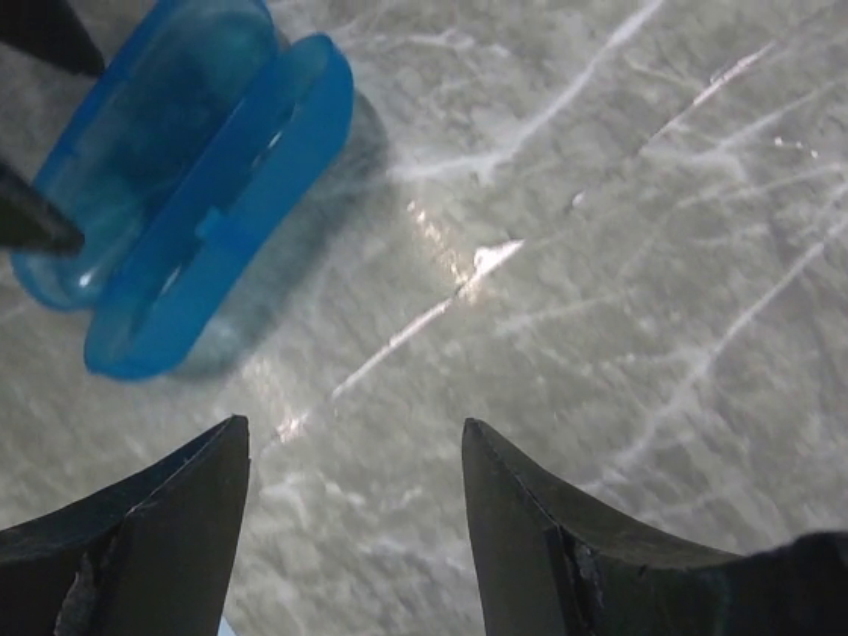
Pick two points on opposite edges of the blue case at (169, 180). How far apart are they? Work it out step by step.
True size ≈ 15.6 cm
Edges: (73, 309), (276, 38)
Size in the image = √((276 − 73)² + (309 − 38)²) = 339 px
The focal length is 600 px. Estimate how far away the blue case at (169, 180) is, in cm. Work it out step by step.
Depth = focal length × true size ÷ size in the image = 600 × 15.6 ÷ 339 = 27.6 cm
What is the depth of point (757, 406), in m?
0.219
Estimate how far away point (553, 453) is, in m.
0.235
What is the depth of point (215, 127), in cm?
26.7
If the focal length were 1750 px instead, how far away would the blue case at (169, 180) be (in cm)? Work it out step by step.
Depth = focal length × true size ÷ size in the image = 1750 × 15.6 ÷ 339 = 80.5 cm
